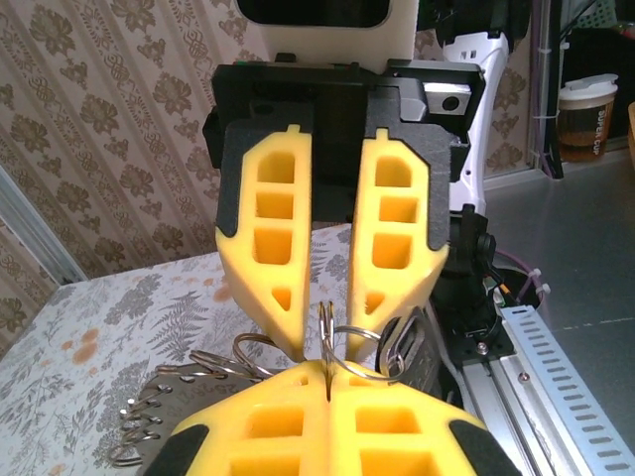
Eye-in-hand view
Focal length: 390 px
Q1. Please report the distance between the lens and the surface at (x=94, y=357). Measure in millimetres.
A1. around 604 mm

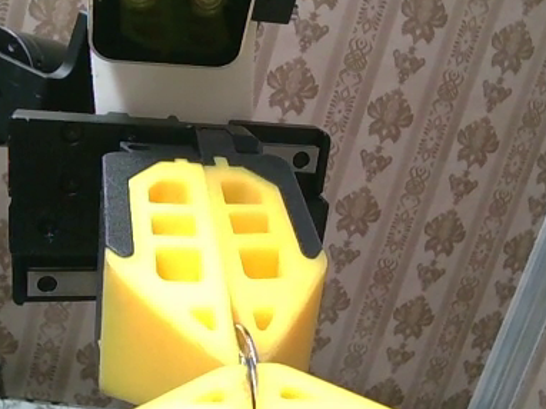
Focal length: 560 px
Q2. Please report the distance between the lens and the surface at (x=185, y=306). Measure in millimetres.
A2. around 110 mm

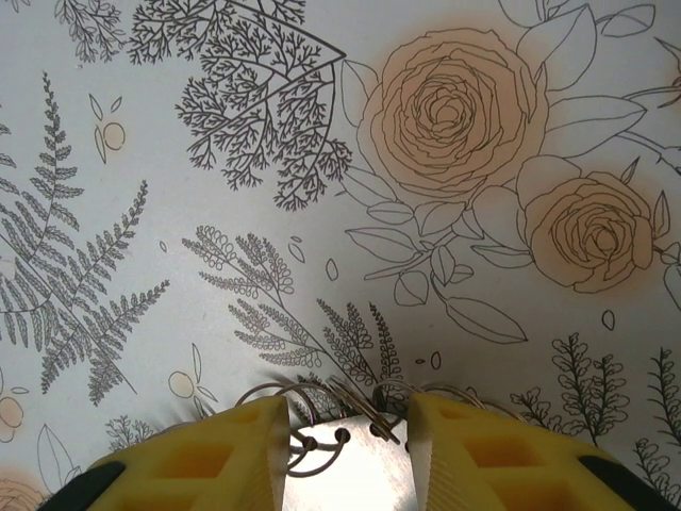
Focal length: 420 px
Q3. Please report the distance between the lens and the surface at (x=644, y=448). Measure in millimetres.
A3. around 96 mm

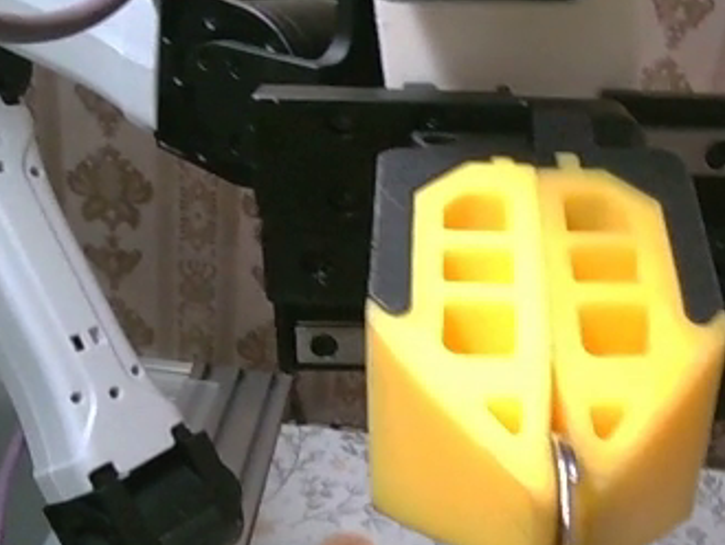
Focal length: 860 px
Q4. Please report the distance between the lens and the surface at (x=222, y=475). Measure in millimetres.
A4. around 461 mm

